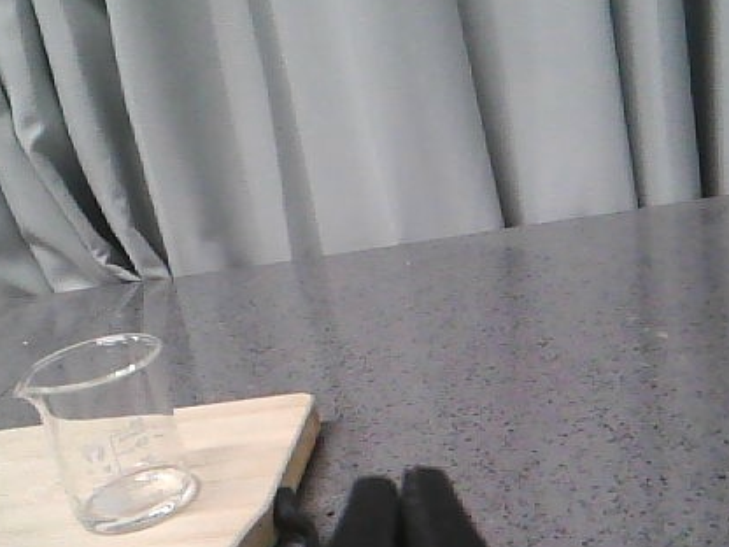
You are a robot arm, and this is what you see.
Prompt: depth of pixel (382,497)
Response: About 4.1 inches from the camera.

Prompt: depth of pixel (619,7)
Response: About 26.3 inches from the camera.

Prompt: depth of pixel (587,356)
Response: About 17.2 inches from the camera.

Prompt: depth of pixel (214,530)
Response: About 12.2 inches from the camera.

